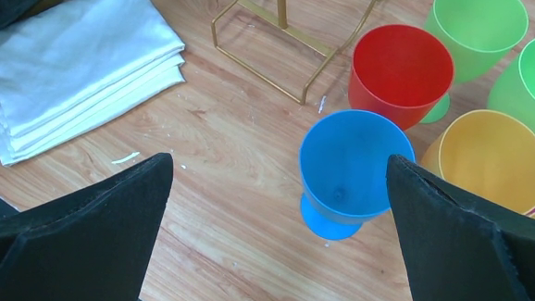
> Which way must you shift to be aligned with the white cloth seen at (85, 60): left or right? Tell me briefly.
Left for the white cloth seen at (85, 60).
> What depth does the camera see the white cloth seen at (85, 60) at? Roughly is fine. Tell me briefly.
Roughly 18 inches.
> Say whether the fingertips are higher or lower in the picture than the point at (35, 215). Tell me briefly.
The fingertips are higher in the picture.
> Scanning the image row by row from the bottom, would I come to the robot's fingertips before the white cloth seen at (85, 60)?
Yes.
